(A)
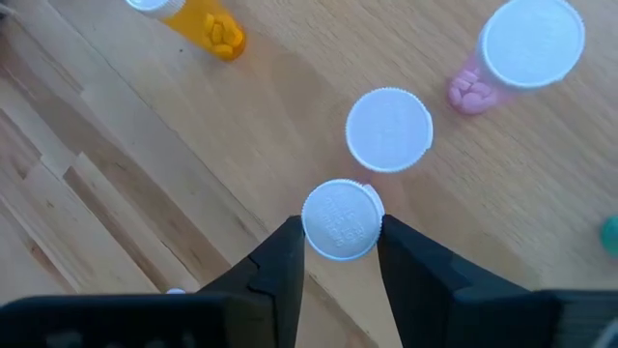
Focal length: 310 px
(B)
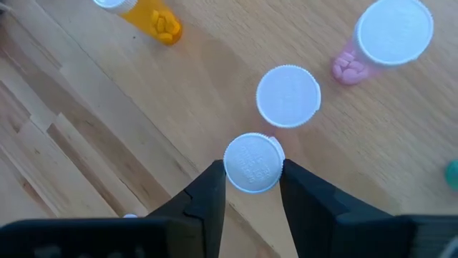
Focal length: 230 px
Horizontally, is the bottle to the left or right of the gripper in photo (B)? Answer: left
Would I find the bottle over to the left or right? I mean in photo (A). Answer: left
